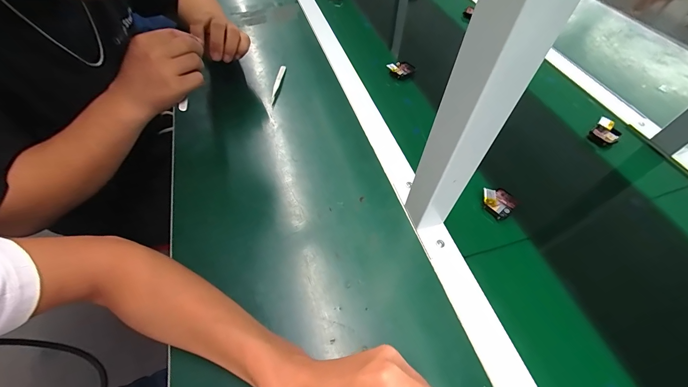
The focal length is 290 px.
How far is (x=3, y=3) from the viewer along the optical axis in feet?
1.126

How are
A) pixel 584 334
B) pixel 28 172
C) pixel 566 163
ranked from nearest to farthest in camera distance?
pixel 584 334
pixel 28 172
pixel 566 163

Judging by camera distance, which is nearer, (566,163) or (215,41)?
(215,41)

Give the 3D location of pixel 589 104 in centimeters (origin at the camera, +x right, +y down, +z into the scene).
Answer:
(45.2, -16.4, 53.7)

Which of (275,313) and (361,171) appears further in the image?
(361,171)

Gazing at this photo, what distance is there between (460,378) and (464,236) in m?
0.160

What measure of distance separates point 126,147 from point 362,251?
35.0 centimetres

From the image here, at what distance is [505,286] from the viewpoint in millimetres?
343

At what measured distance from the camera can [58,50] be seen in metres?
0.394

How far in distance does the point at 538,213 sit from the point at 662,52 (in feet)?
1.422

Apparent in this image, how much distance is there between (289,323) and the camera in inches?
12.30

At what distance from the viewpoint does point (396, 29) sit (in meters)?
1.130

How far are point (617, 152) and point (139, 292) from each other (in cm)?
74.2

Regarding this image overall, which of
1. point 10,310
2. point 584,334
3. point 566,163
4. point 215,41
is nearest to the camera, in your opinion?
point 10,310

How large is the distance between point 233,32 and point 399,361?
492 mm

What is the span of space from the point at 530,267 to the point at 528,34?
28.3 centimetres

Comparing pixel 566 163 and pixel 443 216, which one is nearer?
pixel 443 216

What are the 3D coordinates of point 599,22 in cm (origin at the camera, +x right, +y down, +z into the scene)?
(60.6, -40.5, 69.2)

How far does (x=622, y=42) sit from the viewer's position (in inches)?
25.57

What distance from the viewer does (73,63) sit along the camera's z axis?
408 mm

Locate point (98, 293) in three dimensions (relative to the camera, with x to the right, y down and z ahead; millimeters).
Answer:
(-234, 95, 278)

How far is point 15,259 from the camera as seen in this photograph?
8.60 inches

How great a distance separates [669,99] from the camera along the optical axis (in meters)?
0.539
